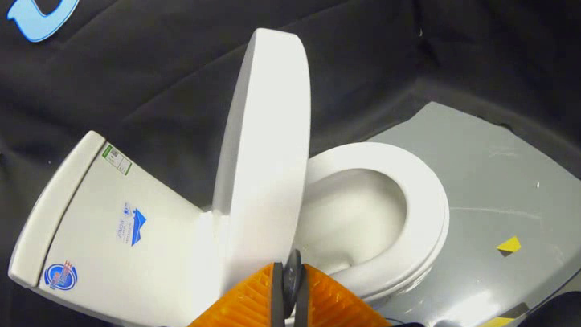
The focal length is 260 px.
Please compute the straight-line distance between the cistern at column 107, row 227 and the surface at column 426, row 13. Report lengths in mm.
That's roughly 1158 millimeters.
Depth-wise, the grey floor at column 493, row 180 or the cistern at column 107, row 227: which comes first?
The nearer one is the cistern.
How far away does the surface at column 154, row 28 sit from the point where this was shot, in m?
0.592 meters, roughly.
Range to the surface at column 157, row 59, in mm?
661 millimeters, roughly.
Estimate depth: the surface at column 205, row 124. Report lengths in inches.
Roughly 34.2 inches.
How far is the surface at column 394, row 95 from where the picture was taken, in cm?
99.8 centimeters, roughly.
